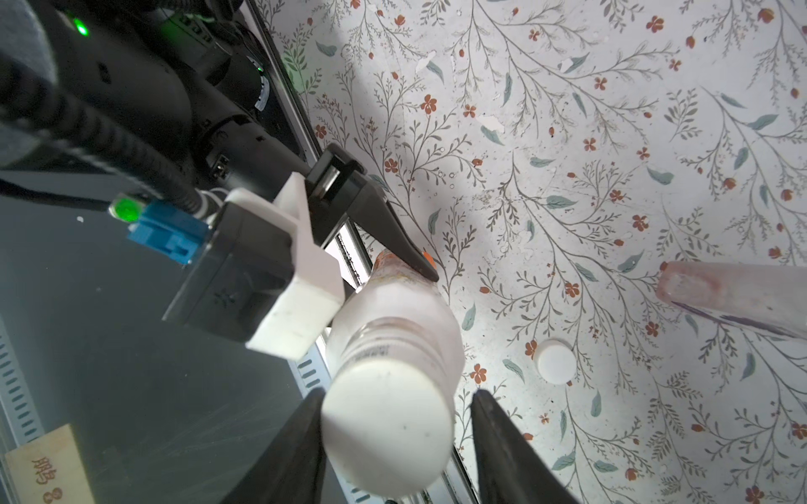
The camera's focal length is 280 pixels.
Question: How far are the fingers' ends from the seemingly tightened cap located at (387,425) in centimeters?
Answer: 2

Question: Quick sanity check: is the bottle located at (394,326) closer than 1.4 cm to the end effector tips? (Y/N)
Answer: N

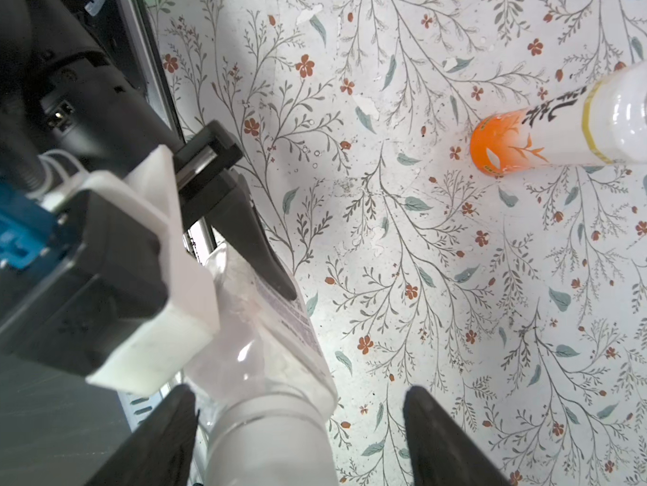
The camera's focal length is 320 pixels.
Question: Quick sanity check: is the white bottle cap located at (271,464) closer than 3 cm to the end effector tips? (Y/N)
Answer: Y

